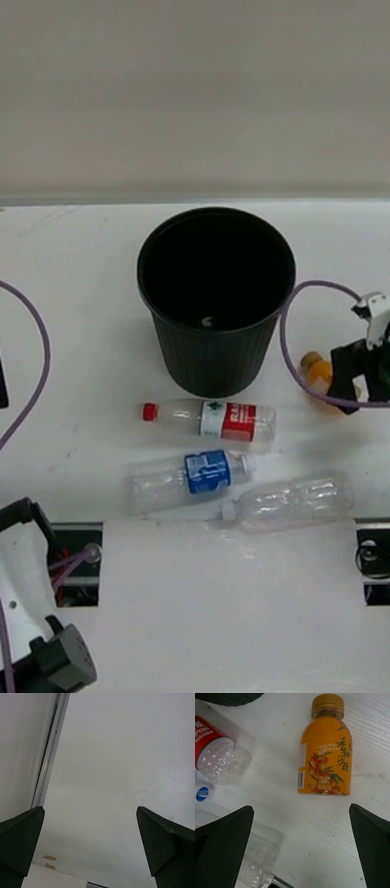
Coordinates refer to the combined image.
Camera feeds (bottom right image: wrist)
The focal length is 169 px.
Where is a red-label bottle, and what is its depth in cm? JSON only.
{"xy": [208, 747], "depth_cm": 21.8}
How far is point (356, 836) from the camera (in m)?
0.130
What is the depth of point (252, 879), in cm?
30.9
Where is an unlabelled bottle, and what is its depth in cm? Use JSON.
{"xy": [254, 854], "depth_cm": 29.7}
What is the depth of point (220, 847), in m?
0.095
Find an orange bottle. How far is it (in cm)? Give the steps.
Pixel: (325, 751)
Edge pixels: (323, 794), (328, 693)
Size in the image = sqrt((328 - 323)**2 + (794 - 693)**2) = 101 px
Real size ~ 11.7 cm
Distance = focal length * real size / size in the image = 169 * 11.7 / 101 = 19.6 cm
